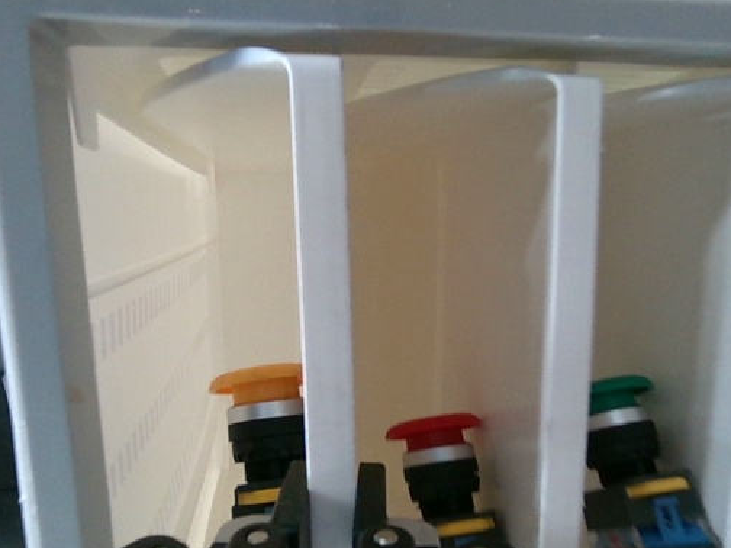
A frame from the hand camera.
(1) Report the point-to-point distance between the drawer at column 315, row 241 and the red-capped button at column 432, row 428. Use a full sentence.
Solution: The distance of the drawer at column 315, row 241 from the red-capped button at column 432, row 428 is about 0.110 metres.
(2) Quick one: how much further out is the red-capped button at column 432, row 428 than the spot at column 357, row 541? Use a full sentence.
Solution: Subtracting the depth of the spot at column 357, row 541 from that of the red-capped button at column 432, row 428 gives 0.093 metres.
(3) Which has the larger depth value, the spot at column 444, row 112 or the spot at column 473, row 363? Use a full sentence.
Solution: Between the spot at column 444, row 112 and the spot at column 473, row 363, the greater distance from the camera belongs to the spot at column 473, row 363.
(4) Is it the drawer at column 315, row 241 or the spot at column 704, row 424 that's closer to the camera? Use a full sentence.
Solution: Of the drawer at column 315, row 241 and the spot at column 704, row 424, the lower depth value goes to the drawer at column 315, row 241.
